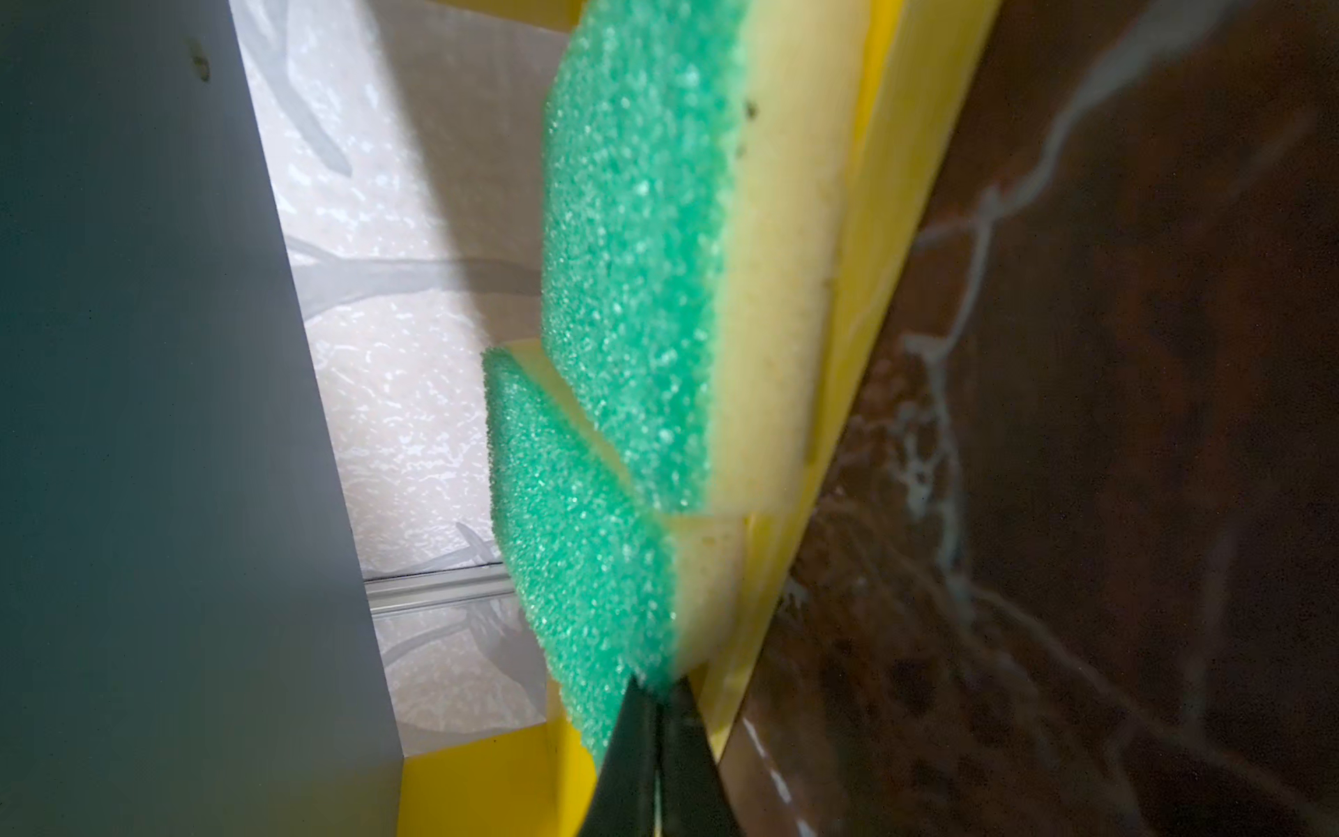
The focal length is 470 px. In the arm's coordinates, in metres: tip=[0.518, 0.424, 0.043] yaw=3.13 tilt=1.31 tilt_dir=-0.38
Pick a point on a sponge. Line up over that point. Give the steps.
Sponge: at (699, 111)
Where the gripper would land: (750, 669)
Error right in the picture ≈ 0.026 m (measured parallel to the ground, though from here the point appears left of the landing spot)
Error up in the picture ≈ 0.090 m
Picture right, in the arm's axes = (cos(yaw), sin(yaw)) = (cos(3.13), sin(3.13)) = (-1.000, 0.012)
Picture up, in the arm's axes = (-sin(yaw), cos(yaw)) = (-0.012, -1.000)
Move = error right × picture right + error up × picture up = 0.026 × (-1.000, 0.012) + 0.090 × (-0.012, -1.000) = (-0.027, -0.090) m
Target = tip + move = (0.518, 0.424) + (-0.027, -0.090) = (0.491, 0.334) m
Length of the move = √((-0.027)² + (-0.090)²) = 0.094 m
Lined up before moving (within 0.02 m)? 0.094 ≥ 0.02, so no
